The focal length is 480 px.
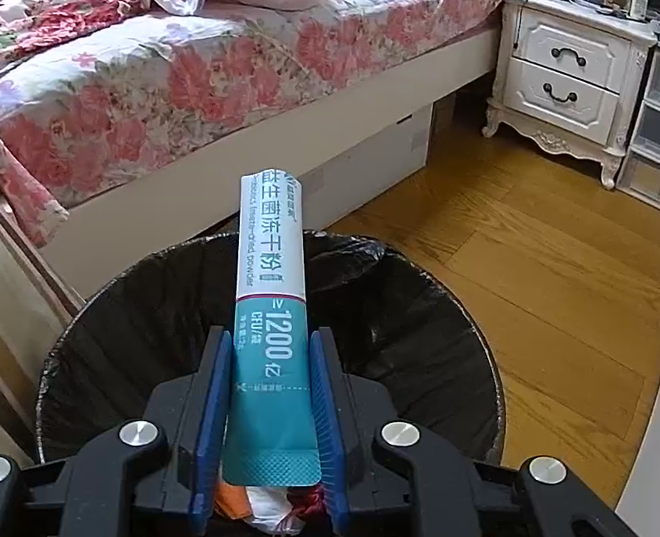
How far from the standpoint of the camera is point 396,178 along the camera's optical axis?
141.6cm

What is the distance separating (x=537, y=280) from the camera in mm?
1150

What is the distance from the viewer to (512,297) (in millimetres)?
1105

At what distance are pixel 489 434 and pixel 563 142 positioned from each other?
1549mm

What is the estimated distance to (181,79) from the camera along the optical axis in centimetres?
65.8

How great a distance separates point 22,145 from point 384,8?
0.809m

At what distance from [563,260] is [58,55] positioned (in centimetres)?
124.0

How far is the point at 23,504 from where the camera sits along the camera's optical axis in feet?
0.195

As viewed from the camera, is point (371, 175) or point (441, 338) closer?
point (441, 338)

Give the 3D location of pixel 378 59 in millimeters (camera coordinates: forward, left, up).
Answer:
(1013, -118, 468)

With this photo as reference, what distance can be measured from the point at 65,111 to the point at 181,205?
289mm

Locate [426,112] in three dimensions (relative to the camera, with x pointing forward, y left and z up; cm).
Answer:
(137.3, -29.6, 45.8)

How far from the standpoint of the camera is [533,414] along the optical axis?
0.868m

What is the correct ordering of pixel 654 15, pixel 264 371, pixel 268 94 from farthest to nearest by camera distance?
pixel 654 15
pixel 268 94
pixel 264 371

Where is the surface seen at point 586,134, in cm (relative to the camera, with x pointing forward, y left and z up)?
(141.7, -87.8, 42.6)

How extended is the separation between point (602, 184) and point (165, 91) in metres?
1.476

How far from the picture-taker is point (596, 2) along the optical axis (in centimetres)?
131.5

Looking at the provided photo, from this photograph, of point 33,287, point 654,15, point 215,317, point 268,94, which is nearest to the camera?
point 33,287

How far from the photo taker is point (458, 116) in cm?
178.9

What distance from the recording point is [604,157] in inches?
56.36

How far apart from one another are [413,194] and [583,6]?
884 mm

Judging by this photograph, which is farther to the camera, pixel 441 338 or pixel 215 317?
pixel 215 317
